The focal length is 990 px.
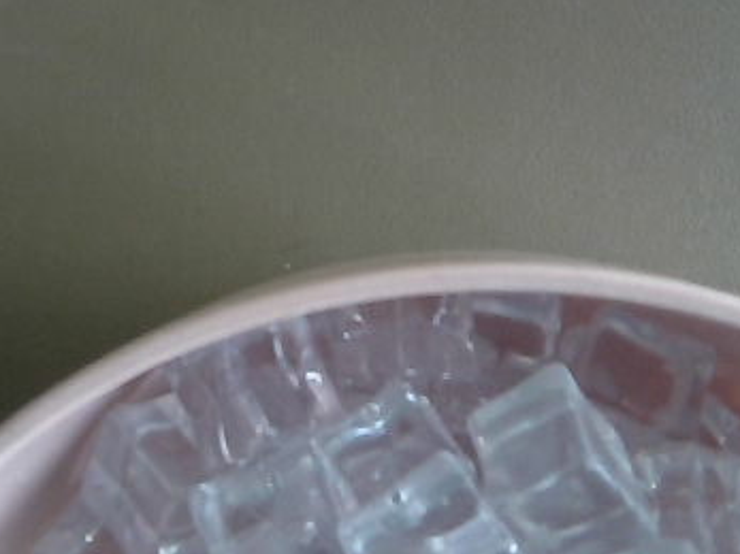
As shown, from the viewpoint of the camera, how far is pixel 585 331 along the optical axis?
0.181 m

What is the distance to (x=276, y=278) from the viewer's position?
0.733ft

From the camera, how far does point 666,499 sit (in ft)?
0.556

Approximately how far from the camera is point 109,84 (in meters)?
0.211

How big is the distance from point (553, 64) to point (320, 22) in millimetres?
51

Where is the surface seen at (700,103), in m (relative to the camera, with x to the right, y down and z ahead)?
(0.071, -0.038, 0.216)

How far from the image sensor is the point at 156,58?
8.27 inches

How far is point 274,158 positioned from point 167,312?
0.043m

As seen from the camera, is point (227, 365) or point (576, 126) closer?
point (227, 365)

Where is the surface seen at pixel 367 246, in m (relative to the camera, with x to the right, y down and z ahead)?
(-0.001, -0.007, 0.222)

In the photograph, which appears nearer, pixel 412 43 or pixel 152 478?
pixel 152 478

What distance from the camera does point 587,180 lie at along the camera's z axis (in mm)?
219

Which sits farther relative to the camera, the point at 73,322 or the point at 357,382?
the point at 73,322

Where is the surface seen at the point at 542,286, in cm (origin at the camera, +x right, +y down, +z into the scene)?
(2.1, 0.1, 12.3)

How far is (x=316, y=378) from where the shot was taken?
172mm

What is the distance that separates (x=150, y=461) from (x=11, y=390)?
0.069 metres

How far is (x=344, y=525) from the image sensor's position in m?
0.166

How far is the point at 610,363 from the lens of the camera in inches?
7.20

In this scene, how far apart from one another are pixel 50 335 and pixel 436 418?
103mm

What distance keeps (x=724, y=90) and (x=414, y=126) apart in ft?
0.219

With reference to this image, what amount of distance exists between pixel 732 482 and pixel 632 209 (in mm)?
68
